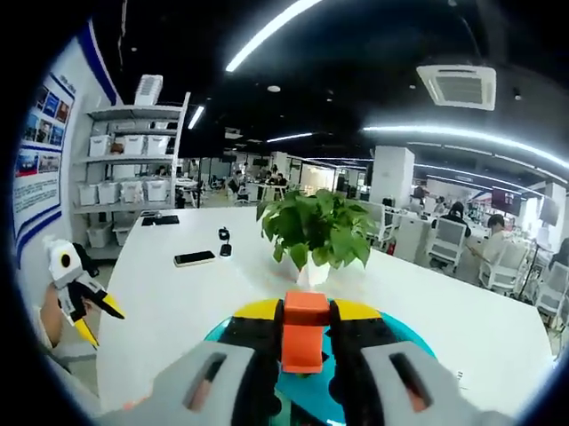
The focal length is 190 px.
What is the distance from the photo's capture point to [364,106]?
116.71 inches

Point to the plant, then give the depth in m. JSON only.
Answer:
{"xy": [316, 232], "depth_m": 0.498}

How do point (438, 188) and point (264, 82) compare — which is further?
point (438, 188)

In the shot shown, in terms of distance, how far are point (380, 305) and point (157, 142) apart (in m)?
2.52

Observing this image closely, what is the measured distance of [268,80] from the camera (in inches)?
98.38

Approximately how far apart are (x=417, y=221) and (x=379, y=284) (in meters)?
2.46

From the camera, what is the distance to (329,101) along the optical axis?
3.06 m

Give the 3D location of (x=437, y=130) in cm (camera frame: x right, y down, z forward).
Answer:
(276.7, -174.2, 267.9)

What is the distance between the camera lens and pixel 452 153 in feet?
12.72

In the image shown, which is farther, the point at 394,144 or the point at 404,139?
the point at 394,144

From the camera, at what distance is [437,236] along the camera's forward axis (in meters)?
2.00

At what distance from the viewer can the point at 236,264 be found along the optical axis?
64.8 centimetres

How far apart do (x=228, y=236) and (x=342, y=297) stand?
2.089 ft

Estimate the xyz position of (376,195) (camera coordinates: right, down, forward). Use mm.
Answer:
(2315, -634, 5288)

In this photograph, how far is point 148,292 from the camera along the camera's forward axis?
36.6 cm

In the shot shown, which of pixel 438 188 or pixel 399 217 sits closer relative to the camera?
pixel 399 217

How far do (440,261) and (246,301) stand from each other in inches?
106.73

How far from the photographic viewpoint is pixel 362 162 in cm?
570.0

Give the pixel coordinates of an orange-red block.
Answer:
[305, 342]
